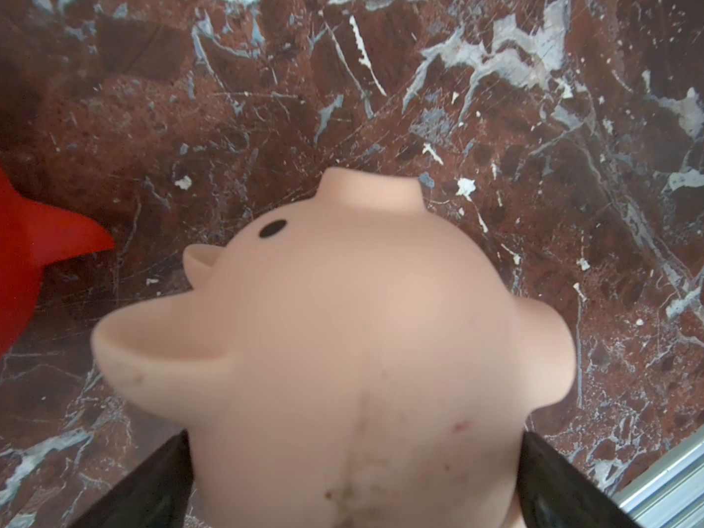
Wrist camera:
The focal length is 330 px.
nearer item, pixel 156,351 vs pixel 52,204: Pixel 156,351
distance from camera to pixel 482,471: 74 mm
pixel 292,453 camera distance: 65 mm
